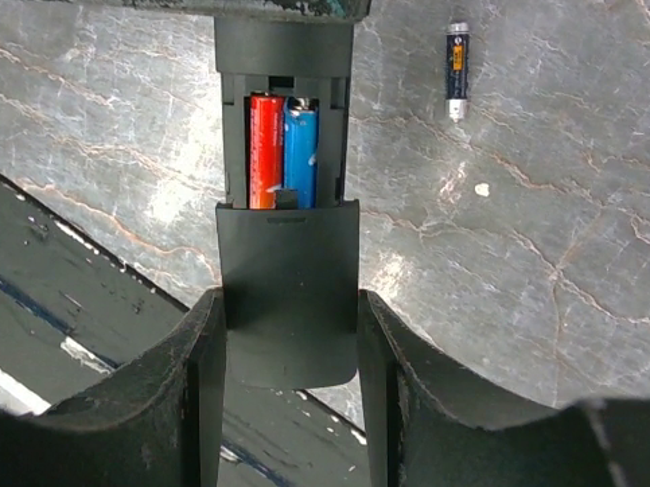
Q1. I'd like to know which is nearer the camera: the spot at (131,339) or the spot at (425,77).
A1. the spot at (425,77)

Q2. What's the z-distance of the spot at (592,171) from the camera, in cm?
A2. about 25 centimetres

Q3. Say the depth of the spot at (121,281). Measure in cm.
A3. about 30 centimetres

